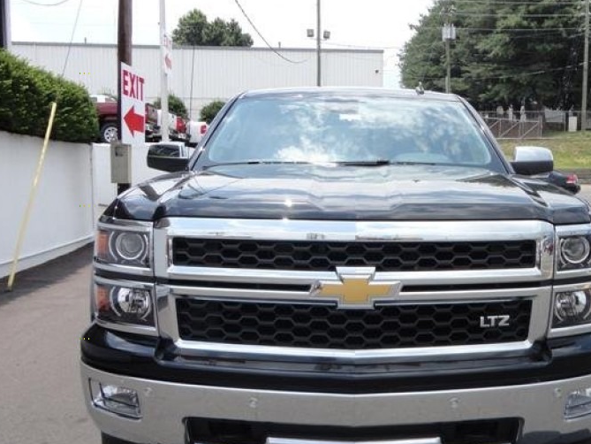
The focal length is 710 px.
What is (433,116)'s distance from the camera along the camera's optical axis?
14.9 ft

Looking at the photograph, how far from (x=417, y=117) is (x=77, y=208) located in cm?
912

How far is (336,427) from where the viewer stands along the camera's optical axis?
2.54 meters

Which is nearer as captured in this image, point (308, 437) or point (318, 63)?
point (308, 437)

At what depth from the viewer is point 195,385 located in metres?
2.62

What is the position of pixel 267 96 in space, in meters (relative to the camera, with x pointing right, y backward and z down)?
(-0.18, -4.72, -0.82)

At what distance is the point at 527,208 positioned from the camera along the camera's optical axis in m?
2.76

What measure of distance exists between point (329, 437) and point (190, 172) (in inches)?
69.4

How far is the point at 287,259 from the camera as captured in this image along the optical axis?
2660 millimetres

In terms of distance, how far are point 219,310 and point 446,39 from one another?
5575 cm

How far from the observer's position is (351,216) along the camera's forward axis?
2.67 metres

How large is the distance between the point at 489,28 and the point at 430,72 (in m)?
9.77

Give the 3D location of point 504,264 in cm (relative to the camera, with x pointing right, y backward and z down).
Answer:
(81, -268, 16)

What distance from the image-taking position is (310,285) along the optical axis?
262 centimetres

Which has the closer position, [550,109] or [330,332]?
[330,332]

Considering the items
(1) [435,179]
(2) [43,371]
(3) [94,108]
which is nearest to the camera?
(1) [435,179]

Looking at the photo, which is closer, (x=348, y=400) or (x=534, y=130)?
(x=348, y=400)

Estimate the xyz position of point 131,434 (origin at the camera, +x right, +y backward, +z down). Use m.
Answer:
(-0.63, -2.77, 0.82)

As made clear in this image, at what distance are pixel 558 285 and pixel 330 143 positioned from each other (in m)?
1.81

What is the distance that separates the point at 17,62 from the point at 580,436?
8.99 m

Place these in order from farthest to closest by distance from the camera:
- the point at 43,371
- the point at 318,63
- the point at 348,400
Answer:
the point at 318,63 > the point at 43,371 > the point at 348,400

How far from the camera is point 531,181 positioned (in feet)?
11.8

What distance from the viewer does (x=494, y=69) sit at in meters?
60.8
